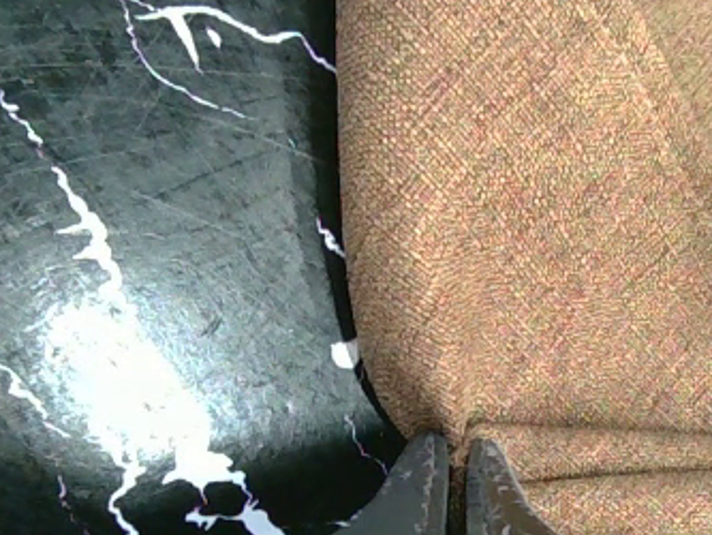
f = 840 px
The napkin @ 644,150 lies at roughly 6.6 inches from the camera.
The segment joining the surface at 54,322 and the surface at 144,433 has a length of 0.8 inches.
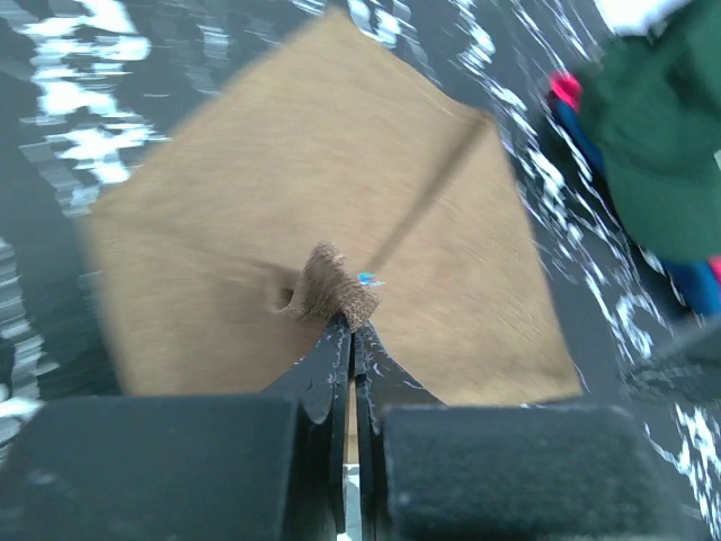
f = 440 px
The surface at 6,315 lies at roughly 8.0 inches from the camera.
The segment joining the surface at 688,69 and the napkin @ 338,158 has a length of 12.2 inches.
